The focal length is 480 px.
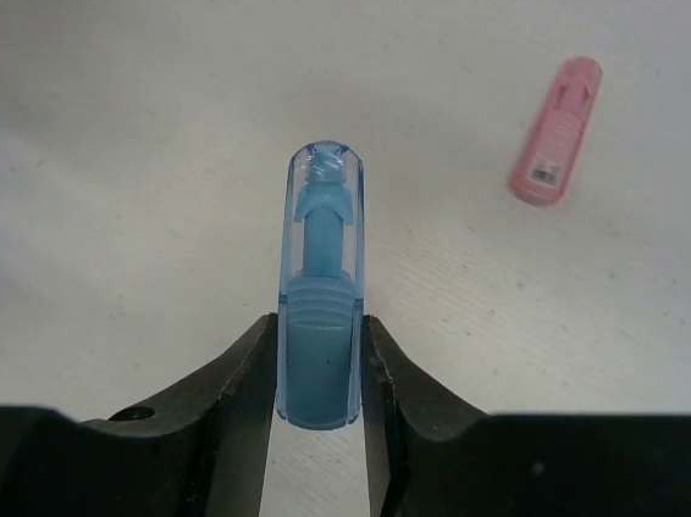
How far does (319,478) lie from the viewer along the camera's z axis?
0.811 feet

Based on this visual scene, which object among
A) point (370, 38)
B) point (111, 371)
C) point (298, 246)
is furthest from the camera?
point (370, 38)

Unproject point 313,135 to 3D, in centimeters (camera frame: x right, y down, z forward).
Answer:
(-1.9, -7.2, 28.4)

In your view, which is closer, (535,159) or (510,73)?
(535,159)

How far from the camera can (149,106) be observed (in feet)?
0.979

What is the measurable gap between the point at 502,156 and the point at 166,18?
228 millimetres

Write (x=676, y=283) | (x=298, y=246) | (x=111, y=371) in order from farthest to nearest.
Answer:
(x=111, y=371) → (x=676, y=283) → (x=298, y=246)

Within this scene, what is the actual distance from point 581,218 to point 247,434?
0.230 meters

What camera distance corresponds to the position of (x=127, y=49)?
30.8 centimetres

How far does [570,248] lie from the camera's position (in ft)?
0.841

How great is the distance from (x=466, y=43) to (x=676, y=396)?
0.223 meters

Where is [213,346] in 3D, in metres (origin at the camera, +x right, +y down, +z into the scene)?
(-0.074, 0.050, 0.266)

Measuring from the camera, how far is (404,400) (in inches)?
3.24

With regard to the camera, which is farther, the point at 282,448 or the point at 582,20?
the point at 582,20

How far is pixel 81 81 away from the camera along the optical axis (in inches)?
12.09

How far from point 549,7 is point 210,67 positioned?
0.675 ft

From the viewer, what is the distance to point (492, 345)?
9.88 inches

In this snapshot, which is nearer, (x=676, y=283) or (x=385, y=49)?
(x=676, y=283)

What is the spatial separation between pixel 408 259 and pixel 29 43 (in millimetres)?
287

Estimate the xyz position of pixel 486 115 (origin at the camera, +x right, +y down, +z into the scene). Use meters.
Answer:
(0.080, -0.081, 0.275)

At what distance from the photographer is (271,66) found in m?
0.295

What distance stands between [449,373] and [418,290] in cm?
4.7

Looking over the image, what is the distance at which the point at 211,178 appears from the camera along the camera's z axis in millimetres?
285
